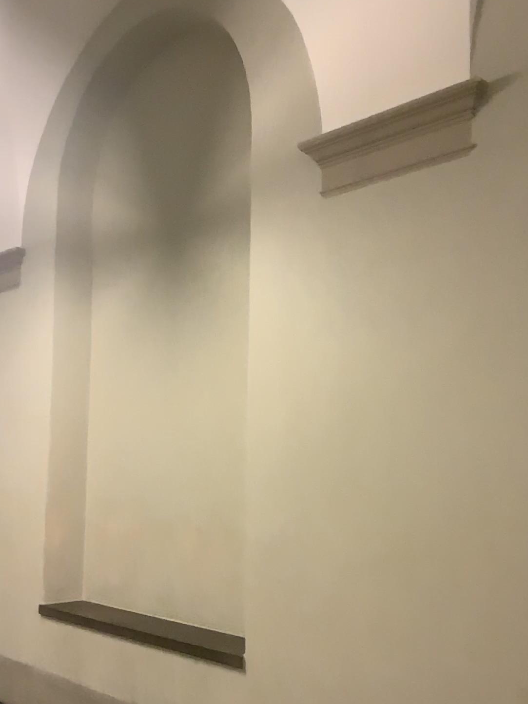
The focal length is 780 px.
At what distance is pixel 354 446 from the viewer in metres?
3.26

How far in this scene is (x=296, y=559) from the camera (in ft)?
11.2

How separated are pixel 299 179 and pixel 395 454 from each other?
1.39 metres

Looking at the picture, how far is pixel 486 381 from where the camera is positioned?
2859 mm

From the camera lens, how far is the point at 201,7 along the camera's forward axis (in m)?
4.37

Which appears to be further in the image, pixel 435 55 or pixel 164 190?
pixel 164 190

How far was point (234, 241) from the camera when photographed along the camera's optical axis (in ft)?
14.5

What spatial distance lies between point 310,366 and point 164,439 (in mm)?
1445

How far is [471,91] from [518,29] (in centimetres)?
27

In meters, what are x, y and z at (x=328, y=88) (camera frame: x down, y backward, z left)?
(-1.19, -3.55, -0.30)

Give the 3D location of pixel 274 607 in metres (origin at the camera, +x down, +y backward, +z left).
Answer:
(1.17, -3.50, -0.05)

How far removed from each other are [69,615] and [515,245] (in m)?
3.41

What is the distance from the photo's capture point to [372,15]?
10.9 ft

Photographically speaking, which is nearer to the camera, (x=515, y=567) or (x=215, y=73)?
(x=515, y=567)

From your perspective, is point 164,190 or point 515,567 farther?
point 164,190

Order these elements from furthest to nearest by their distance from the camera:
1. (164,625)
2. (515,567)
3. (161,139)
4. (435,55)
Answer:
(161,139) > (164,625) > (435,55) > (515,567)

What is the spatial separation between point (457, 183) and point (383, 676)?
6.46 feet

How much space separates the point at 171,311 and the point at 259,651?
6.65 ft

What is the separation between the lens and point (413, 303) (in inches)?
123

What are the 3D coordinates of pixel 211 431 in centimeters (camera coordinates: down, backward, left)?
(45, -432, 29)

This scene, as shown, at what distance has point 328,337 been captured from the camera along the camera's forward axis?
3418 millimetres

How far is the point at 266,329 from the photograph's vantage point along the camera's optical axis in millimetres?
3688

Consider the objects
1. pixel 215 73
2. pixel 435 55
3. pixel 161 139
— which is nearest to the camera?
pixel 435 55
